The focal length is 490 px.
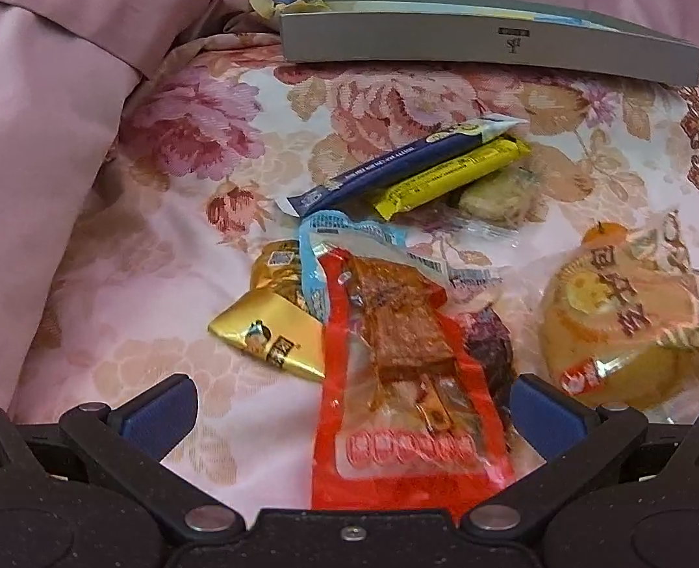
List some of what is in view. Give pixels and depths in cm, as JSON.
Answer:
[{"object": "yellow bar", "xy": [453, 184], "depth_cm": 28.5}, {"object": "wrapped cake", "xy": [635, 321], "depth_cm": 16.8}, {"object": "red snack packet", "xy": [401, 399], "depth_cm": 18.3}, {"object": "grey flat box", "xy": [485, 38], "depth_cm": 29.3}, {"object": "gold packet", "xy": [267, 334], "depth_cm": 21.0}, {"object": "blue bar", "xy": [401, 165], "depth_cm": 28.8}]

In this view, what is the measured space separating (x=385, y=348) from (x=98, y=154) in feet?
0.657

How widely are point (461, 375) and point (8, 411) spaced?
7.86 inches

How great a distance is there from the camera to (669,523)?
0.165 feet

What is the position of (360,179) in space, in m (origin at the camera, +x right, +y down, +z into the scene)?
(0.006, -0.062, 0.286)

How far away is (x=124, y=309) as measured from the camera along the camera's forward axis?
9.17 inches

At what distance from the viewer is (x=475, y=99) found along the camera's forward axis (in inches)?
12.68

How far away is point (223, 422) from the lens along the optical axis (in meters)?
0.186

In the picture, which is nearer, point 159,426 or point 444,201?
point 159,426

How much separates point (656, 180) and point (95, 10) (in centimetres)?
42.4

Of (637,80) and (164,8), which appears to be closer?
(164,8)

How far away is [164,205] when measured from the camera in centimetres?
29.3

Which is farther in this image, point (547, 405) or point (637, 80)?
point (637, 80)

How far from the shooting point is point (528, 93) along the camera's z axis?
0.320m

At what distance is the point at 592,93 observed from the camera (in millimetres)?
320

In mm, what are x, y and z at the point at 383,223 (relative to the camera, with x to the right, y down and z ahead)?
(20, -36, 289)

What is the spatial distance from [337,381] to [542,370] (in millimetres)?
99

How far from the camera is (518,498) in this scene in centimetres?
6.3
